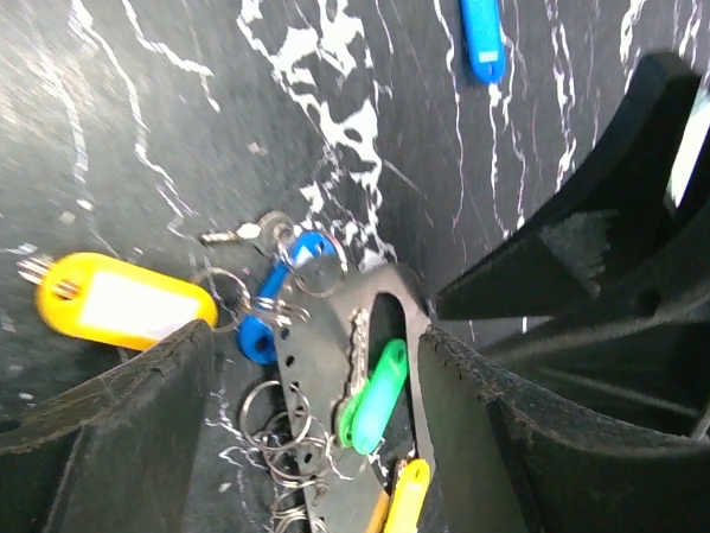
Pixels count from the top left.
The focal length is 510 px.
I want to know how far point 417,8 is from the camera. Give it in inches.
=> 8.0 in or so.
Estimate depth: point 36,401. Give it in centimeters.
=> Approximately 12.5 cm.
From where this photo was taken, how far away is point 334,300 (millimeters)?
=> The depth is 186 mm.
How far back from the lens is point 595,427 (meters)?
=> Point 595,427 sits about 0.075 m away.
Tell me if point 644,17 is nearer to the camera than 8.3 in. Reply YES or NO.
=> NO
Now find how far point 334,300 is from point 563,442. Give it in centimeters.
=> Close to 12.6 cm.
